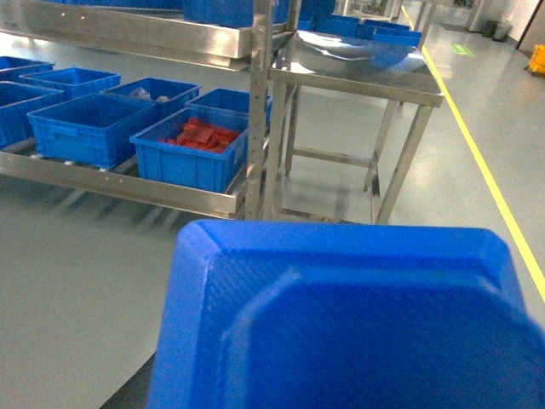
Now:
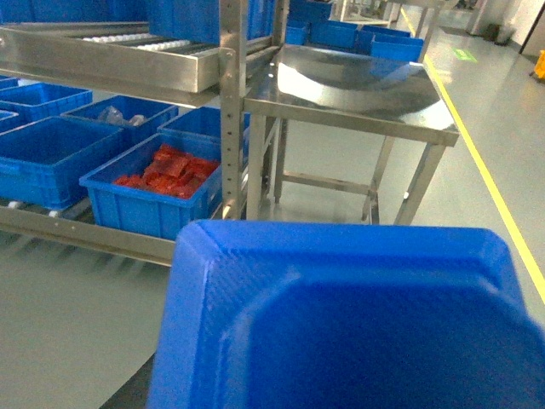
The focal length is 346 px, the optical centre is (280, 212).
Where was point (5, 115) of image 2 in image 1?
[53, 91]
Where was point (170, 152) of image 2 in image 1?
[198, 123]
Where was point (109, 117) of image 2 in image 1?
[139, 96]
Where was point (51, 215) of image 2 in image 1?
[102, 171]
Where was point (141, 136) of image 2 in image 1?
[170, 111]
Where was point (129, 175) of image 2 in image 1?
[164, 141]
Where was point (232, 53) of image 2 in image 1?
[263, 29]
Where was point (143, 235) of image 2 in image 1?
[181, 186]
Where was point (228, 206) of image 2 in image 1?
[252, 163]
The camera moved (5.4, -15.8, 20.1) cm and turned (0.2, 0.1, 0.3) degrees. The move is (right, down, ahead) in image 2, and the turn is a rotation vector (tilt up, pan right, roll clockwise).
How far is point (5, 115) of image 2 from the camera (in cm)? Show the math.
In image 1: (53, 91)
Lens distortion: small
With the camera's turn undone = (53, 91) rotated by (-0.2, -0.1, -0.3) degrees = (52, 93)
Parallax in x = 52 - 5 = 47 px
Pixels from centre = 52 - 280 = -228 px
Depth = (focal length × move right - pixels from centre × move ahead) / parallax = (346 × 5.4 - (-228) × 20.1) / 47 = (1868.4 - (-4582.8)) / 47 = 6451.2 / 47 = 137.3 cm
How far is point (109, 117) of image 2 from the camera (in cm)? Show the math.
In image 1: (139, 96)
Lens distortion: small
With the camera's turn undone = (139, 96) rotated by (-0.2, -0.1, -0.3) degrees = (138, 98)
Parallax in x = 138 - 109 = 29 px
Pixels from centre = 138 - 280 = -142 px
Depth = (focal length × move right - pixels from centre × move ahead) / parallax = (346 × 5.4 - (-142) × 20.1) / 29 = (1868.4 - (-2854.2)) / 29 = 4722.6 / 29 = 162.8 cm
